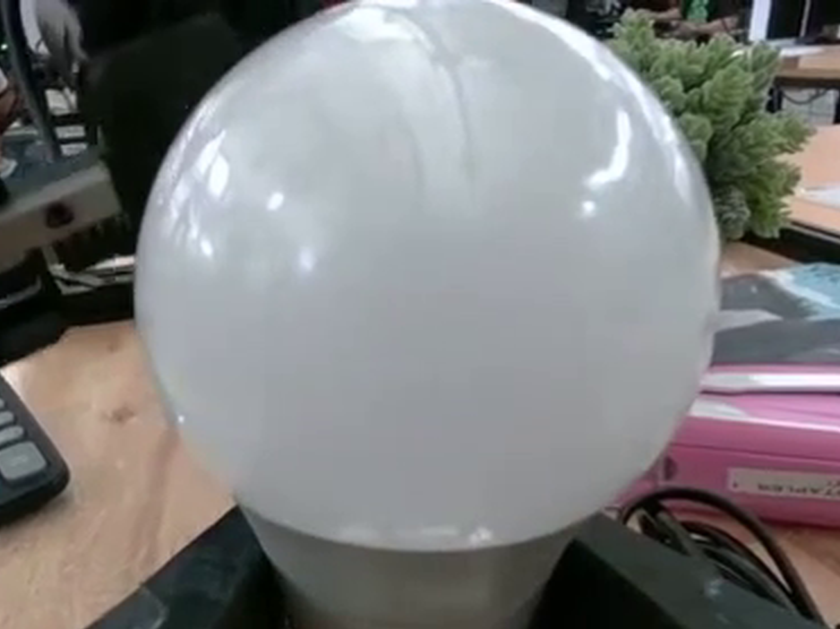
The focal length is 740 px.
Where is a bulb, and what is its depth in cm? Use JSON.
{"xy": [431, 245], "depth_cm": 5.7}
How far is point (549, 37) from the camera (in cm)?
6.4
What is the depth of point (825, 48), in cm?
263.5
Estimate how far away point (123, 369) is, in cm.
42.6
